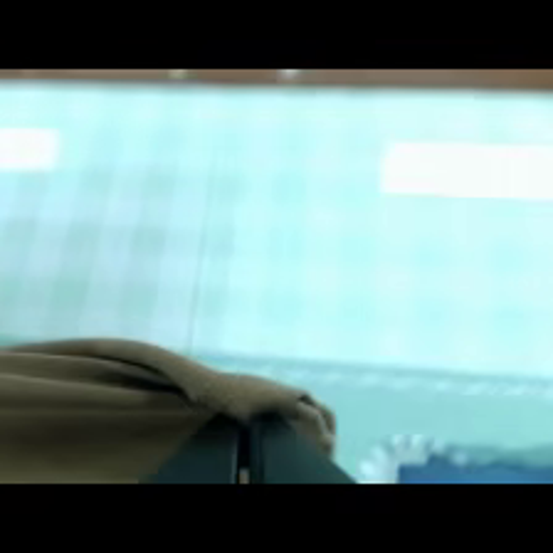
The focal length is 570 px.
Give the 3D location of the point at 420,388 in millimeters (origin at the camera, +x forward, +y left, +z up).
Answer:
(584, -186, -84)

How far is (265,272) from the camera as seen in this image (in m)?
0.653

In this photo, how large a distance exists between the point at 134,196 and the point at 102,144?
94 millimetres

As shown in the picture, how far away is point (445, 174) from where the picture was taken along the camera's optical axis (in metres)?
0.685

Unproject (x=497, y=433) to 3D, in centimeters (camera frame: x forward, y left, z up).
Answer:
(56.3, -25.5, -12.5)

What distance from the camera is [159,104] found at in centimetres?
75.5

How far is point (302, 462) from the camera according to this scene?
142 millimetres

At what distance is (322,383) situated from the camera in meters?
0.594

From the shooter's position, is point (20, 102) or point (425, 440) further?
point (20, 102)

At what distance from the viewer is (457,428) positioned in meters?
0.566

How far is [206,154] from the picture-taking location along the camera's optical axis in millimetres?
724

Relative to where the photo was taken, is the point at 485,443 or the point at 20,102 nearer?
the point at 485,443

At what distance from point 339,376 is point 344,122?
0.337 meters

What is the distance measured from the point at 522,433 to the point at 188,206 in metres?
0.444

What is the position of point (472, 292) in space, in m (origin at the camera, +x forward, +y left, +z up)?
(0.623, -0.256, 0.016)

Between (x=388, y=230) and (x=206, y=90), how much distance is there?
12.31 inches

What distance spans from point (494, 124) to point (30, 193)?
58.8 centimetres

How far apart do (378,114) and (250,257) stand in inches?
10.17

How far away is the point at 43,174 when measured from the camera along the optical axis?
72.9 cm

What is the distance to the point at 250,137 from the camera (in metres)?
0.726
